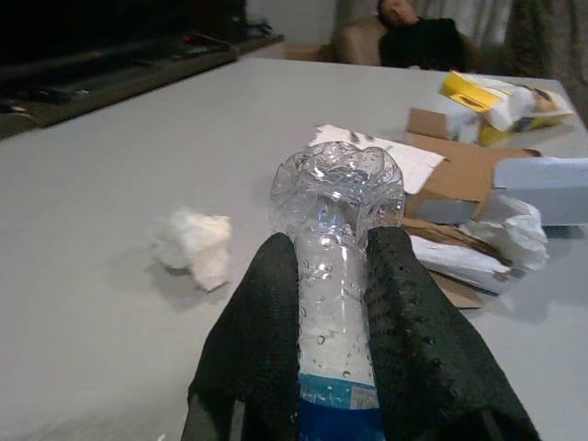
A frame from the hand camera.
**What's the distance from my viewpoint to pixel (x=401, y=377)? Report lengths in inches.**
Looks like 2.4 inches.

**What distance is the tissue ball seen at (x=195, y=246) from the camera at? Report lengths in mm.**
It's roughly 250 millimeters from the lens.

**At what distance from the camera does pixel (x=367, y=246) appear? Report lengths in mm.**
I'd estimate 93 millimeters.

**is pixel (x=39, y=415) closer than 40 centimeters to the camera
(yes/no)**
Yes

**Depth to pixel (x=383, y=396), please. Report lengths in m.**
I'd say 0.064 meters.

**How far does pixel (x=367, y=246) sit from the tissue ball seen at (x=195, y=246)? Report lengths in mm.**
That's roughly 179 millimeters.

